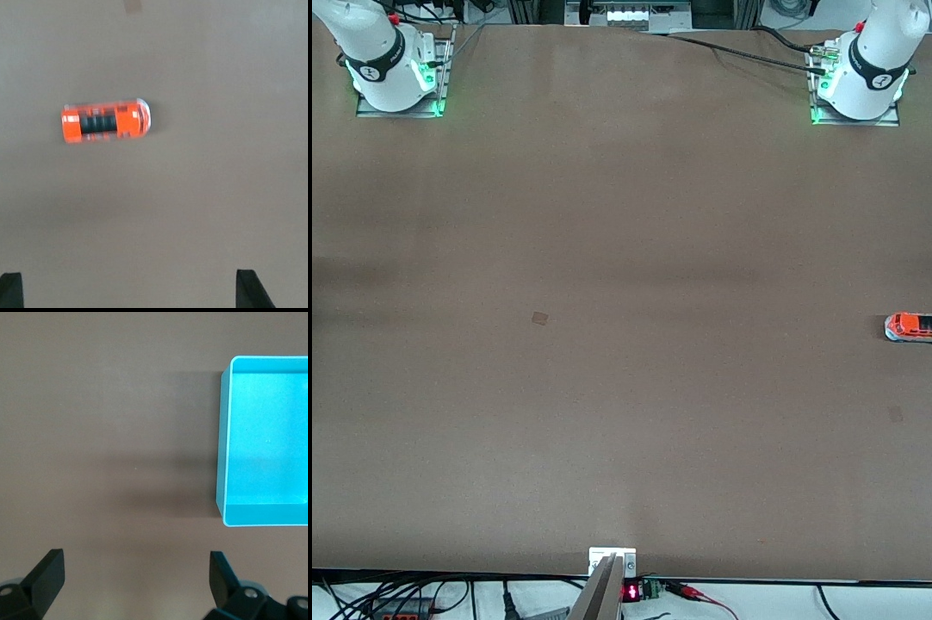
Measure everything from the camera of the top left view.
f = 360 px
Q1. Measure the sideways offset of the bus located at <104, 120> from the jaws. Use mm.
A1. left 59

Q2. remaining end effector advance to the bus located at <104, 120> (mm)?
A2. 339

